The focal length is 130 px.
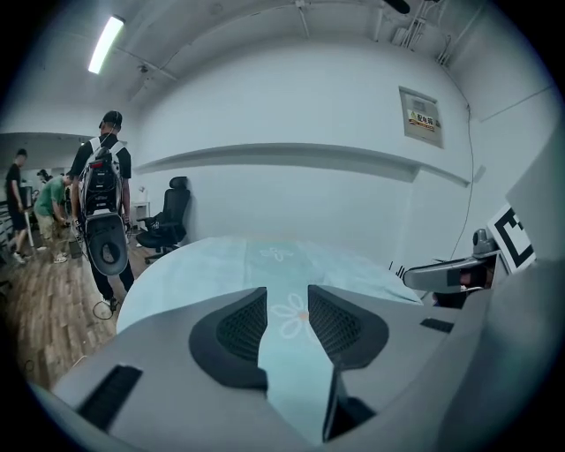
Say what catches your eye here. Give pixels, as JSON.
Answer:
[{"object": "backpack", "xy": [101, 207]}]

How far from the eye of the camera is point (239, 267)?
45.9cm

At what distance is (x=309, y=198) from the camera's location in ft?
3.872

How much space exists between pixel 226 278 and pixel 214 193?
1.344 m

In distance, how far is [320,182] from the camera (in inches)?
44.61

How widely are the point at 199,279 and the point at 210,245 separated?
0.276m

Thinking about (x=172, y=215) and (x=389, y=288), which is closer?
(x=389, y=288)

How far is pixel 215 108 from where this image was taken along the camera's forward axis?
1105 millimetres

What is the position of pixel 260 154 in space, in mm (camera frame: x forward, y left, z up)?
(1227, 234, 699)

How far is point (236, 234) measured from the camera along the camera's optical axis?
4.724 ft

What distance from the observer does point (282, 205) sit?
1.252 m

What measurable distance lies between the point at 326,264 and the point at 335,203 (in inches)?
29.09

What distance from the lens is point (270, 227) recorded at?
1320 mm

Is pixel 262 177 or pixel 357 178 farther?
pixel 262 177

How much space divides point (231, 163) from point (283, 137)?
25.84 inches

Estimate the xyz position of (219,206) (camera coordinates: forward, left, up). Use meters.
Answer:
(1.444, 0.750, 0.210)

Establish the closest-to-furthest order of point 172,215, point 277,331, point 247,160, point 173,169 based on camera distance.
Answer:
point 277,331
point 247,160
point 172,215
point 173,169

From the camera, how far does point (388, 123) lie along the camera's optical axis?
2.473 feet
